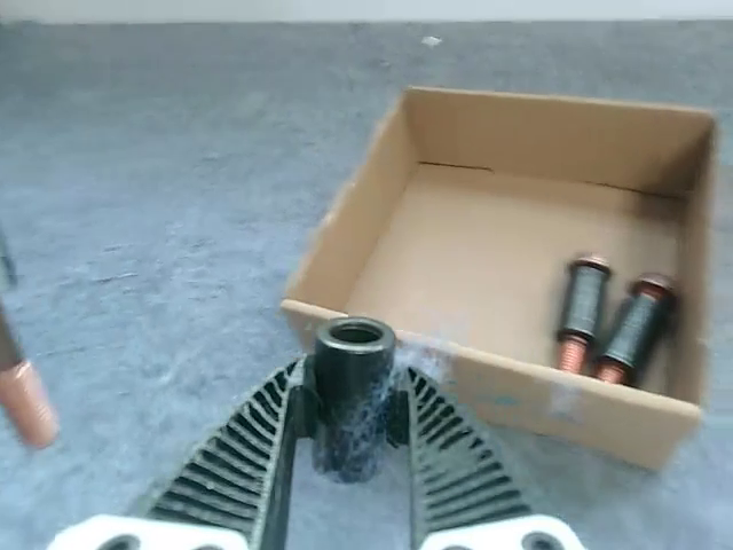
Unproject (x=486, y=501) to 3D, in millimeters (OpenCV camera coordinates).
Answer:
(17, 36, 83)

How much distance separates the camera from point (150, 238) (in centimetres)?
32.5

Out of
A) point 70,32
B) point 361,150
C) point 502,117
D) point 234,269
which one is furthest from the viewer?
point 70,32

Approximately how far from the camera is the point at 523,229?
0.27 m

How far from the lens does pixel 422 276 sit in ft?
0.86

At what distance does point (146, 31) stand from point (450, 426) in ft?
1.83

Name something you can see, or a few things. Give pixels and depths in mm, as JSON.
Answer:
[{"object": "sleeve", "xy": [353, 395], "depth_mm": 109}]

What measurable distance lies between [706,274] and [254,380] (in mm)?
192

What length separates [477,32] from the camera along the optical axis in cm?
39.3

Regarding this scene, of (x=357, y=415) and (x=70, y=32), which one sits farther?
(x=70, y=32)

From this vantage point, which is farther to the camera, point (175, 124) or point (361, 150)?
point (175, 124)

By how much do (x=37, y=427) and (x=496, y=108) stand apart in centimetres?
23.3

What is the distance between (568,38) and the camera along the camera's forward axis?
0.37 meters

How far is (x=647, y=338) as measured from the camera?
0.681 ft

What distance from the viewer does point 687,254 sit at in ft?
0.73

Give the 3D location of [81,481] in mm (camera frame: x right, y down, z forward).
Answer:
(-133, 92, 231)

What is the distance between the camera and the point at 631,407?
162 mm

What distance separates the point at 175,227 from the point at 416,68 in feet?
0.67
